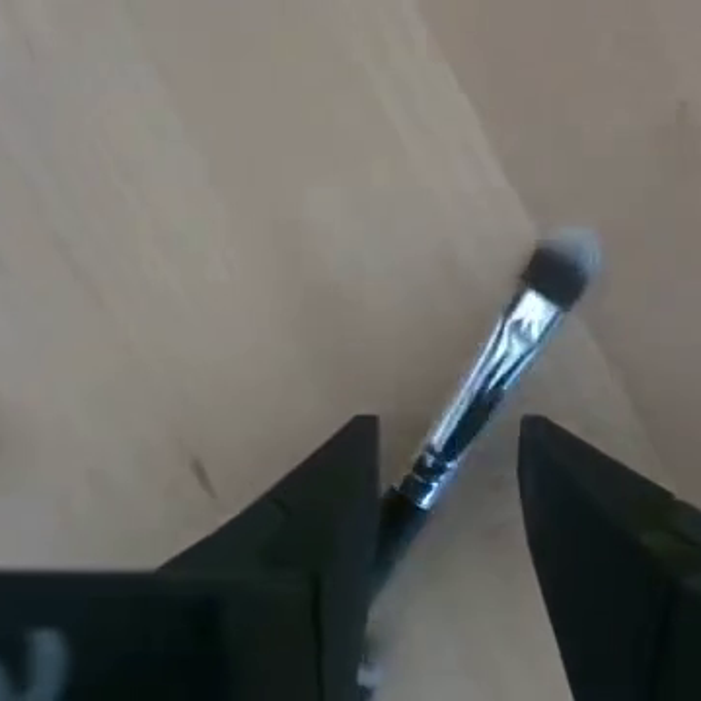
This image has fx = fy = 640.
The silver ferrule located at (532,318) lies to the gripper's right.
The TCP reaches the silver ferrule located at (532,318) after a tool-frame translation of 1.3 cm right, 2.3 cm up and 0.7 cm forward.
